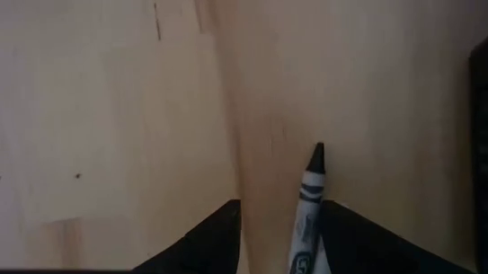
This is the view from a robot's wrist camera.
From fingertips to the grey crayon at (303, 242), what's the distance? 14 mm.
